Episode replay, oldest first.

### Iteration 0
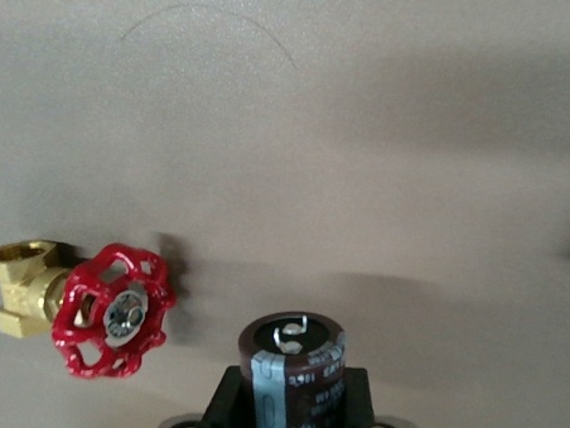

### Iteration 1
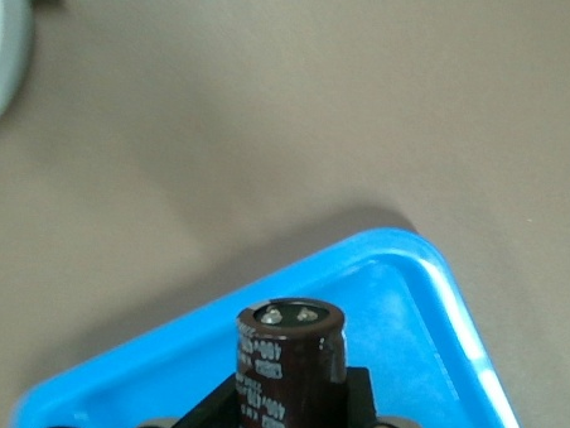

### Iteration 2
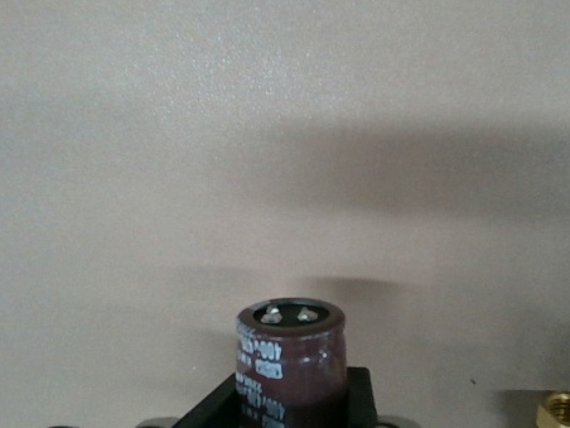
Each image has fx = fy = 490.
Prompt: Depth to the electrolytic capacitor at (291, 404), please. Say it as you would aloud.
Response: Twelve centimetres

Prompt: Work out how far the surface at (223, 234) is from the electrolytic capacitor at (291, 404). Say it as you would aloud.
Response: Eight centimetres

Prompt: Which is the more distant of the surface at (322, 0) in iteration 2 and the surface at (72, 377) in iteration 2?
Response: The surface at (72, 377) in iteration 2

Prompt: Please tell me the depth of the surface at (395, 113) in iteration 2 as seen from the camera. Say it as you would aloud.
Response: Seventeen centimetres

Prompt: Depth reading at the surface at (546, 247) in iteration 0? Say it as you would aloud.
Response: Seventeen centimetres

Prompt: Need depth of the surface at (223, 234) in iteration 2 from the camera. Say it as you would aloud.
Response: Eighteen centimetres

